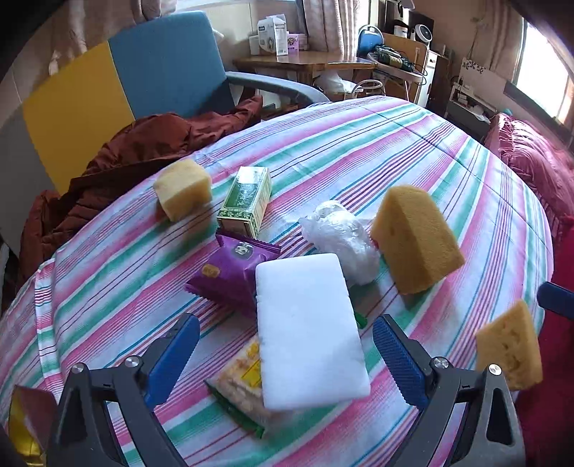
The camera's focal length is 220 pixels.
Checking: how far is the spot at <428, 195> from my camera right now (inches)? around 6.0 in
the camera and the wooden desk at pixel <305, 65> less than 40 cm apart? no
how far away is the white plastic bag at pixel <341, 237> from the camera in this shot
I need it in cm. around 15.8 cm
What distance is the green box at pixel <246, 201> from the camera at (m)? around 0.187 m
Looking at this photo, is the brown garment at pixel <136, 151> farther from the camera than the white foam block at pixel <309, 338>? yes
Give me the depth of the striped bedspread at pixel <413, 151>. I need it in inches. around 11.1 in
